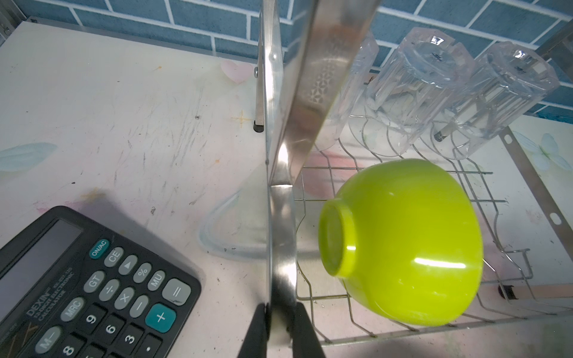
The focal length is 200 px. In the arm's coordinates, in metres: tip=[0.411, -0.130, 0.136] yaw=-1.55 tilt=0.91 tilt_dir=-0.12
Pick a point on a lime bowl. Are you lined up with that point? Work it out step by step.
Lime bowl: at (403, 242)
Where the gripper would land if lowered vertically: (277, 312)
Offset right in the image ≈ 0.054 m
Offset up in the image ≈ 0.027 m
Image right, in the arm's axes = (cos(yaw), sin(yaw)) = (cos(-1.55), sin(-1.55)) = (0.021, -1.000)
Image up, in the arm's axes = (-sin(yaw), cos(yaw)) = (1.000, 0.021)
Move = offset right · image right + offset up · image up = 0.054 · (0.021, -1.000) + 0.027 · (1.000, 0.021) = (0.028, -0.053) m
Goal = tip + move = (0.411, -0.130) + (0.028, -0.053) = (0.439, -0.183) m
Distance to move = √(0.028² + (-0.053)²) = 0.060 m
Lined up (within 0.02 m)? 0.060 ≥ 0.02, so no
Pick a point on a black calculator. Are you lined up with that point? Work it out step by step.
Black calculator: at (78, 288)
Where the gripper would land if lowered vertically: (277, 312)
Offset right in the image ≈ -0.151 m
Offset up in the image ≈ 0.013 m
Image right, in the arm's axes = (cos(yaw), sin(yaw)) = (cos(-1.55), sin(-1.55)) = (0.021, -1.000)
Image up, in the arm's axes = (-sin(yaw), cos(yaw)) = (1.000, 0.021)
Move = offset right · image right + offset up · image up = -0.151 · (0.021, -1.000) + 0.013 · (1.000, 0.021) = (0.010, 0.151) m
Goal = tip + move = (0.411, -0.130) + (0.010, 0.151) = (0.421, 0.021) m
Distance to move = √(0.010² + 0.151²) = 0.151 m
Lined up (within 0.02 m)? 0.151 ≥ 0.02, so no
